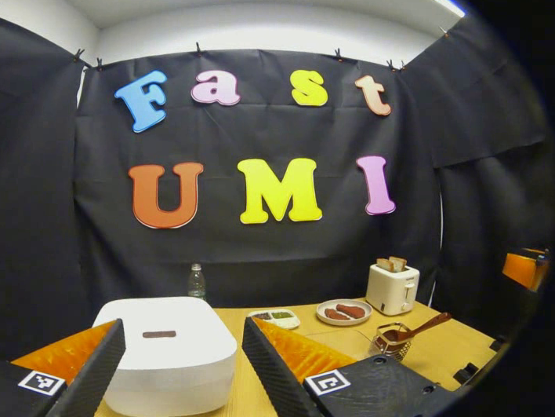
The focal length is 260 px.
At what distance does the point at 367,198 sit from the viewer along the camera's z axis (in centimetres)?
113.3

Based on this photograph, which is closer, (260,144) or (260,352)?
(260,352)

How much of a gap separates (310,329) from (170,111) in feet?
3.801

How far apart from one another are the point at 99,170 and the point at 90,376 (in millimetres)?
1110

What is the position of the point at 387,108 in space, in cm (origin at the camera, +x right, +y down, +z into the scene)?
(67.6, -61.0, 122.4)

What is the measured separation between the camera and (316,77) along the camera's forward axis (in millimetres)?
1181

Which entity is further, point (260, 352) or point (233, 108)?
point (233, 108)

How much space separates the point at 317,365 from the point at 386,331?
0.600 meters

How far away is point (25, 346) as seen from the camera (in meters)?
0.418

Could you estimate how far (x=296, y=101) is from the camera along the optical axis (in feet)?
3.745

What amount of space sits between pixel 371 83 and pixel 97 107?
149.6cm

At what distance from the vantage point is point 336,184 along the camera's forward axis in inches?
44.57

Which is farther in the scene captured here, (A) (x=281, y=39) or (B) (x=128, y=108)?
(A) (x=281, y=39)

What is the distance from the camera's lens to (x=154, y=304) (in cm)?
43.0

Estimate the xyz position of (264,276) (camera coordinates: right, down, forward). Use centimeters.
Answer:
(-4.3, 31.7, 101.4)

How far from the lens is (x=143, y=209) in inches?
36.98

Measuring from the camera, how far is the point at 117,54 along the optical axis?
1.316 metres

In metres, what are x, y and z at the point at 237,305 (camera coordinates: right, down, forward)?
(-0.144, 0.460, 0.977)

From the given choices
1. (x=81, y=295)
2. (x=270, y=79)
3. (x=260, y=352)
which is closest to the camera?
(x=260, y=352)

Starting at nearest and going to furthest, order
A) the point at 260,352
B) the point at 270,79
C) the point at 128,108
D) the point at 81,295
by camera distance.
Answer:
the point at 260,352
the point at 81,295
the point at 128,108
the point at 270,79

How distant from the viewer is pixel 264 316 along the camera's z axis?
2.588 feet

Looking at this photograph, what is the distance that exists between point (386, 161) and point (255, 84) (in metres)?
0.774

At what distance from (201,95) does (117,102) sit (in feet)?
1.388
